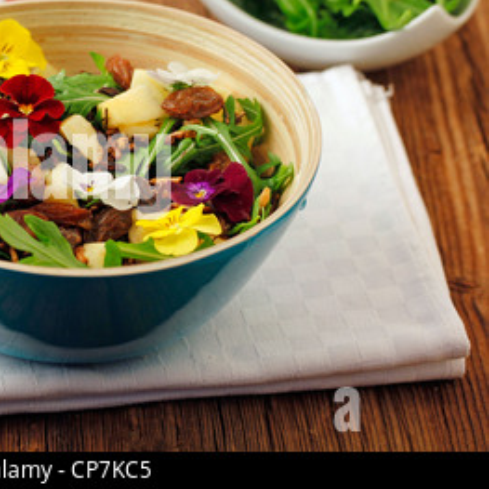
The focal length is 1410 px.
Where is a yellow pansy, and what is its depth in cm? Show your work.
Position in the image: (179, 229)
Endpoints: (144, 237), (220, 224)
Apparent size = √((220 − 144)² + (237 − 224)²) = 77 px
Physical size ≈ 3.0 cm
Depth = focal length × physical size ÷ apparent size = 1410 × 3.0 ÷ 77 = 54.9 cm
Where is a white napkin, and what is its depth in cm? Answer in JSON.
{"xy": [248, 346], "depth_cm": 58.7}
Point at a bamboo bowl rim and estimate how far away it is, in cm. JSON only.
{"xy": [125, 15], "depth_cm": 63.7}
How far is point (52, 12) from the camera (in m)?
0.635
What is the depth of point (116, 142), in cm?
58.6
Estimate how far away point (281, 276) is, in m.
0.620
